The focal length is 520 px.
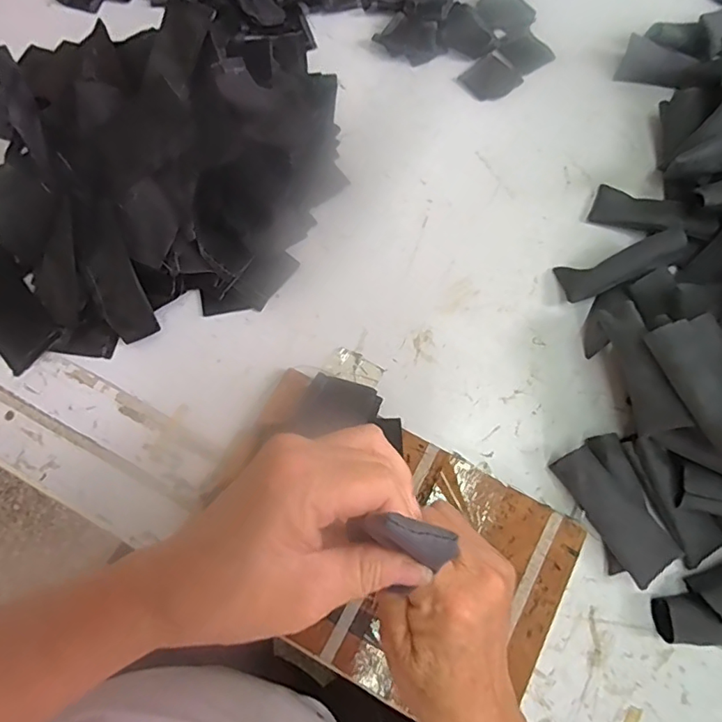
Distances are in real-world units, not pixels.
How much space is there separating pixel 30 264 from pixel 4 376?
0.10 metres

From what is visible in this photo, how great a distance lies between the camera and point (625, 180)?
0.52 meters

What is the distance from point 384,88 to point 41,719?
0.58m

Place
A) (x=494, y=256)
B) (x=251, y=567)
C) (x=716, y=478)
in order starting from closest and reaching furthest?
(x=251, y=567) → (x=716, y=478) → (x=494, y=256)

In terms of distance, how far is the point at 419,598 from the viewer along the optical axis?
22.8cm

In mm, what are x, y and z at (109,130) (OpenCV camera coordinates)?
(-205, -188, 424)

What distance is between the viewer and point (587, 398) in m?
0.45

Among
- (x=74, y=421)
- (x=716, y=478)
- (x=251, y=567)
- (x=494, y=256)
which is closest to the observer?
(x=251, y=567)

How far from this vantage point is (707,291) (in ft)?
1.37

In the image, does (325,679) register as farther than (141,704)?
Yes

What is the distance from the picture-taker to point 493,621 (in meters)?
0.23

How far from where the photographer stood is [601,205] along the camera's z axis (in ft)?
1.66

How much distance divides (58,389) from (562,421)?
0.43 m

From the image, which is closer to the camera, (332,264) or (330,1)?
(332,264)

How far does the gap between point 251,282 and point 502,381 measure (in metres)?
0.24

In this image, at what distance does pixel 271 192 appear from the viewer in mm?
444

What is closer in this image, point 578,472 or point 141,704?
point 141,704

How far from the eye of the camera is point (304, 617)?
0.19 metres

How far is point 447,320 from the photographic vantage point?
470 mm

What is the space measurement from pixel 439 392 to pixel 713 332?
0.689ft

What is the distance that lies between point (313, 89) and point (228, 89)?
129 mm

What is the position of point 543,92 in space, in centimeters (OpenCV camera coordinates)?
(19.4, -28.6, 55.4)

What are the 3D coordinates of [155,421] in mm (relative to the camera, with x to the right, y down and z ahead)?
(-175, 51, 443)
